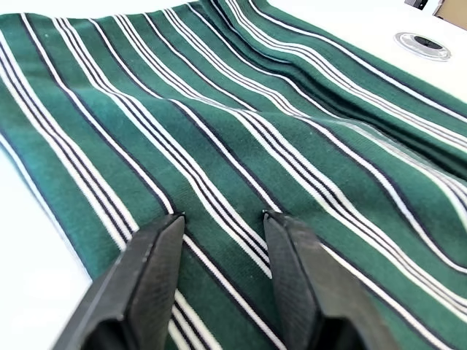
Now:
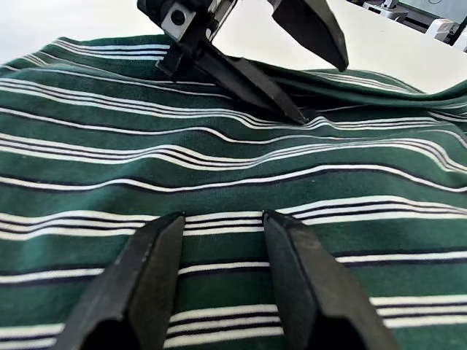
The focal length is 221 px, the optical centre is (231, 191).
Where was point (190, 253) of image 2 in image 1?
moved
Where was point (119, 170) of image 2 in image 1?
moved
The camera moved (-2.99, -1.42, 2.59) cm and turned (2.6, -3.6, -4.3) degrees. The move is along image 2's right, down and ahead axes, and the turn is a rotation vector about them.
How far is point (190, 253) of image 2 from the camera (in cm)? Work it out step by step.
Match in image 1: it moved, so can't triangulate
Depth by eye ≈ 9.2 cm
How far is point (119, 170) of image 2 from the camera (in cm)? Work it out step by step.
Match in image 1: it moved, so can't triangulate
Depth by eye ≈ 11.0 cm
